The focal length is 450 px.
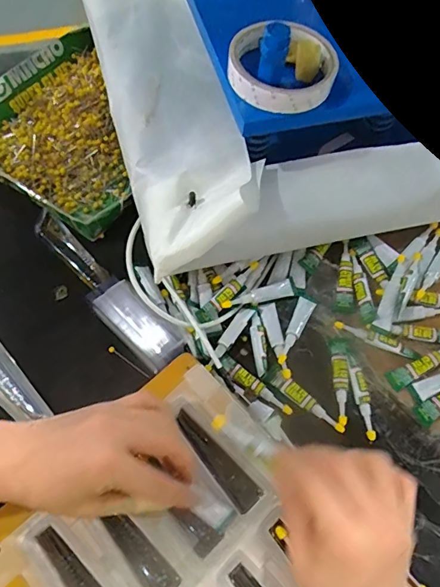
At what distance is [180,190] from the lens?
41.0 cm

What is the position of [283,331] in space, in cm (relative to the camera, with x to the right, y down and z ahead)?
(6.2, 3.7, 44.4)

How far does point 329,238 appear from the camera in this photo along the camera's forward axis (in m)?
0.471

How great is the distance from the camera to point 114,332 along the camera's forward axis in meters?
0.431

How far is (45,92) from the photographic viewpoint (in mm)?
558

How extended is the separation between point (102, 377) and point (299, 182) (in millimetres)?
259

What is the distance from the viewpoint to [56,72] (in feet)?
1.887

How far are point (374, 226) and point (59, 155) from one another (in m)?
0.355

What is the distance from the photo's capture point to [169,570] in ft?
1.063

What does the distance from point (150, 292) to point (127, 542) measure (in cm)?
21.6

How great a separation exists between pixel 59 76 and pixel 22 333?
0.343m

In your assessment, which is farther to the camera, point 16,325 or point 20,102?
point 20,102

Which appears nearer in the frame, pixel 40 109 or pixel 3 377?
pixel 3 377

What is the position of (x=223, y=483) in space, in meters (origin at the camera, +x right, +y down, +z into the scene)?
(0.003, 0.152, 0.362)

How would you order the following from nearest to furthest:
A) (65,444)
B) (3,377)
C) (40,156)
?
(65,444) < (3,377) < (40,156)

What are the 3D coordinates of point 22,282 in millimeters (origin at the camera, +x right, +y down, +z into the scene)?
(-202, -11, 462)

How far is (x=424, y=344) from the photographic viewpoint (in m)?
0.447

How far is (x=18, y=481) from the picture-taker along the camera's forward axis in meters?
0.279

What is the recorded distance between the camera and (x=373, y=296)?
1.538 feet

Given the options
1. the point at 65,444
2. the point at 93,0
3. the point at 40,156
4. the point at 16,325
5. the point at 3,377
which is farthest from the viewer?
the point at 93,0

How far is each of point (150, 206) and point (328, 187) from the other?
17.0cm

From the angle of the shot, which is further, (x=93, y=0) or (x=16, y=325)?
(x=93, y=0)

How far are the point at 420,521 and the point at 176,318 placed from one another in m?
0.276
